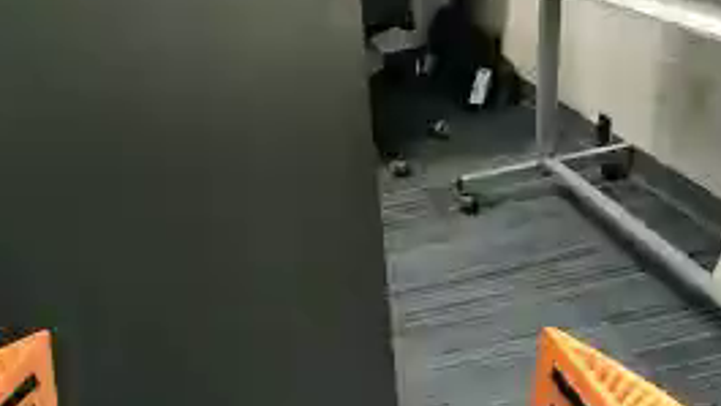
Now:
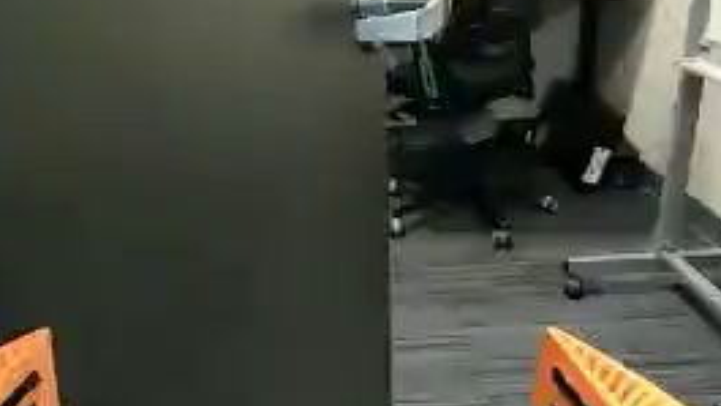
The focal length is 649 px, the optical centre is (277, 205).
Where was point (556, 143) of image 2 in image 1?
[443, 69]
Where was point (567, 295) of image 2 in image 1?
[464, 212]
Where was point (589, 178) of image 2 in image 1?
[475, 99]
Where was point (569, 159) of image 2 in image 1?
[456, 83]
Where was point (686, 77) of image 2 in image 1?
out of view
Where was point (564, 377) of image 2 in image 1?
on the gripper
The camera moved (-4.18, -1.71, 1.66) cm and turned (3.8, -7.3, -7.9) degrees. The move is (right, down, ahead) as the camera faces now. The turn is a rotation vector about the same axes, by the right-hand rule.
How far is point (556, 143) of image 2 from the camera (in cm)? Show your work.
In image 1: (443, 69)
Lens distortion: small
Without the rotation = (443, 69) rotated by (-3.8, 7.3, 7.9) degrees = (547, 139)
Shift in x = 547 - 556 = -9 px, too small to triangulate
Depth ≈ 282.5 cm
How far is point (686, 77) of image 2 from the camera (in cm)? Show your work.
In image 1: out of view, so can't triangulate
Depth ≈ 163.7 cm
